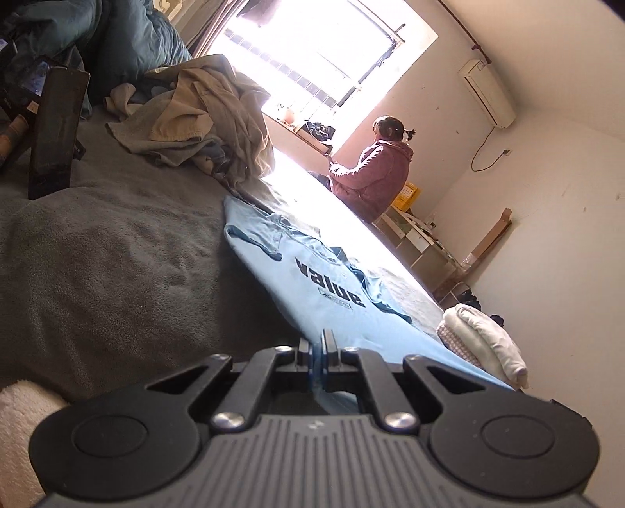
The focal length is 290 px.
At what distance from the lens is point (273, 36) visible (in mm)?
2322

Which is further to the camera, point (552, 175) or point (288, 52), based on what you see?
point (288, 52)

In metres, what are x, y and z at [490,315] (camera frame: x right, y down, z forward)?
(1.382, 0.370, 1.989)

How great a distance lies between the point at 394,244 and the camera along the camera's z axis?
2531 mm

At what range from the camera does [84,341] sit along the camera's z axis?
0.618 ft

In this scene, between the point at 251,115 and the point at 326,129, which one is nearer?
the point at 251,115

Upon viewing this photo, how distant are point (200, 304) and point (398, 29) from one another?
3326 mm

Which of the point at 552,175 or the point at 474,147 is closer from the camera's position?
the point at 552,175

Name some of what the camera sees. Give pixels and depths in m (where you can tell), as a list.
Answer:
- light blue T-shirt (313, 281)
- grey blanket (117, 250): 0.269 m
- maroon hoodie (375, 172): 1.648 m
- bright window (324, 51)

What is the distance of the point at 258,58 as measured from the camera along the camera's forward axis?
2.464m

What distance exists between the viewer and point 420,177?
107.62 inches

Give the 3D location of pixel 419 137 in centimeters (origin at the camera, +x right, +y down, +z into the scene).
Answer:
(102.1, -127.8, 252.0)

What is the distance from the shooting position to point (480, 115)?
8.116 feet

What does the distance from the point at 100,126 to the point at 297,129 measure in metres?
2.267

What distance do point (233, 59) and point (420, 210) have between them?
2574 millimetres

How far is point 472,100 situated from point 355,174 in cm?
197.8

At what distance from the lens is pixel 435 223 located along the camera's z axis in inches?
111.87

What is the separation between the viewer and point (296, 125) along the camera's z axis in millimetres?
2588
